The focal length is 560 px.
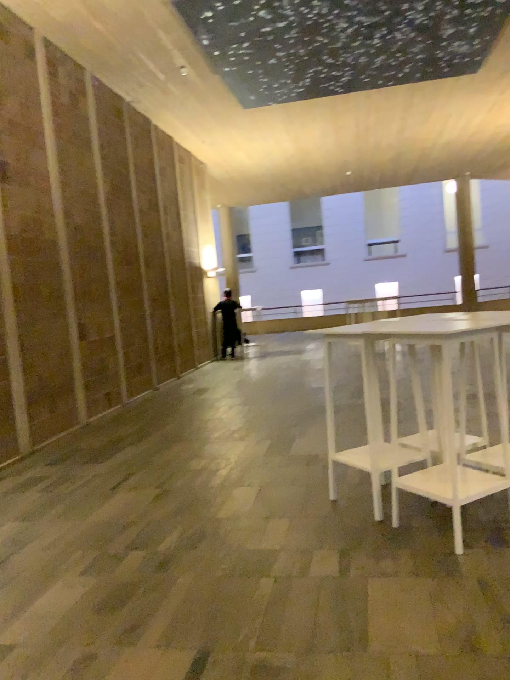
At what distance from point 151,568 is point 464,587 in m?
1.61

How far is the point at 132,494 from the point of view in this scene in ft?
14.3

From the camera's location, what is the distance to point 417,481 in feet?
10.9

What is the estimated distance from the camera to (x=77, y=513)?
13.3 ft

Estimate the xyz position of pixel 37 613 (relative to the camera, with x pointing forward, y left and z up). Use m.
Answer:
(2.74, 1.05, -1.36)

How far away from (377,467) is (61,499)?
2.46 meters

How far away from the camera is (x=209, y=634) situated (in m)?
2.44

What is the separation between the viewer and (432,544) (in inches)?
121

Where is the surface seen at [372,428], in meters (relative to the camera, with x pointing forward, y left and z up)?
(3.86, -0.81, -0.65)

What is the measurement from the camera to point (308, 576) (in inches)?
113

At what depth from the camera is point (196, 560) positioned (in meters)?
3.14

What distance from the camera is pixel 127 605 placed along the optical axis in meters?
2.73

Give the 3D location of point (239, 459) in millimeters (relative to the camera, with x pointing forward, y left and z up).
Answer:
(4973, 130, -1119)

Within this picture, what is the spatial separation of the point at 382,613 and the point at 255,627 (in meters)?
0.56

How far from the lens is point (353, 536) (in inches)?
129
